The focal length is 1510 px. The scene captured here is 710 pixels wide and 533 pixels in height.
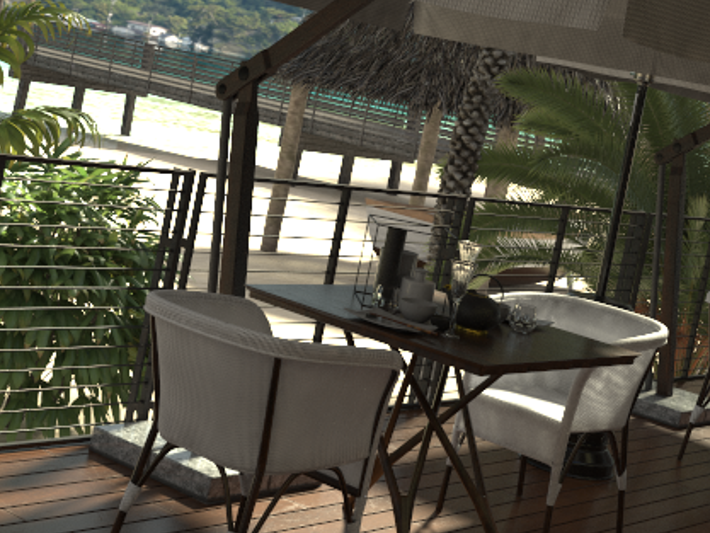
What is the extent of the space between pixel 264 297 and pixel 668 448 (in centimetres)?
309

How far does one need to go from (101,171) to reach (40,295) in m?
1.11

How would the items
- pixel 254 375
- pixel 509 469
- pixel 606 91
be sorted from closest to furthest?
1. pixel 254 375
2. pixel 509 469
3. pixel 606 91

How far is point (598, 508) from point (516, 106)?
17.5m

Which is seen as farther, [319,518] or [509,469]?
[509,469]

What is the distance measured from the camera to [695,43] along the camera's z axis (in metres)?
3.35

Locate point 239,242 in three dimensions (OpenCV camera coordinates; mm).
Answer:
(-403, -86, 5308)

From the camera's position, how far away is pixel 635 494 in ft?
20.3

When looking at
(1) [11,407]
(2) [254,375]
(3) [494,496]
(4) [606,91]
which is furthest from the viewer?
(4) [606,91]

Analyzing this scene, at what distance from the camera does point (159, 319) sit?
4.05 m

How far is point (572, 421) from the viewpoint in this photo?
201 inches

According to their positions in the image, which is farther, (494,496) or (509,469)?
(509,469)

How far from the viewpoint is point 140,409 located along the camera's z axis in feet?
18.4

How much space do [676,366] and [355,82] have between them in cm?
1024

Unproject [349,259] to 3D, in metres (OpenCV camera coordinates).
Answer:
(-0.09, -0.13, 27.30)

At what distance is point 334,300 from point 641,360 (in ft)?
3.89

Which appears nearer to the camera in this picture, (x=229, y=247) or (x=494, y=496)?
(x=229, y=247)

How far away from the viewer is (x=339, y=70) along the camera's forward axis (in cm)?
2353

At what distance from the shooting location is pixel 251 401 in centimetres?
392

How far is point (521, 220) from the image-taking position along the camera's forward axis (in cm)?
1351

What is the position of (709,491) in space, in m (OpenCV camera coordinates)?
(1.51, 0.95, 6.49)

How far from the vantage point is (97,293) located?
10.9 m

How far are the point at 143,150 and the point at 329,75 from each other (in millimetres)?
22236
